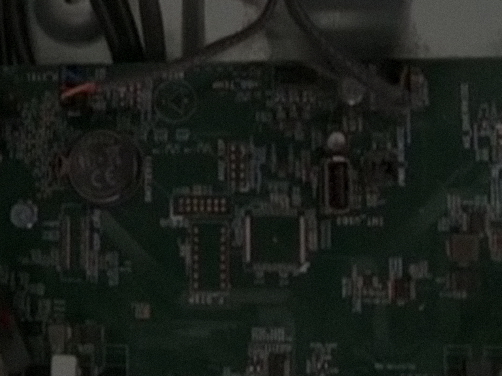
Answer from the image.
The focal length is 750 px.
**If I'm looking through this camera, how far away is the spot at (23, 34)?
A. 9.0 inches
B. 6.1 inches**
A

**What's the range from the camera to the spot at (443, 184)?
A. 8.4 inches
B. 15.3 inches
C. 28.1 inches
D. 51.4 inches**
A

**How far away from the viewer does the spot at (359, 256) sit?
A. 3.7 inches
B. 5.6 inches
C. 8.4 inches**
C

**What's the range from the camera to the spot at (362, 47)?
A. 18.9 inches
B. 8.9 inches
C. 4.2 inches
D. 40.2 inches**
B

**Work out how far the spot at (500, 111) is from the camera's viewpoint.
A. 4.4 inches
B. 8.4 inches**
B

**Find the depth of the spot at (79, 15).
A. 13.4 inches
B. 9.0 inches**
B

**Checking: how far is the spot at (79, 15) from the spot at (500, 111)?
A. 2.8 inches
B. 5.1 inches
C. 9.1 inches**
B

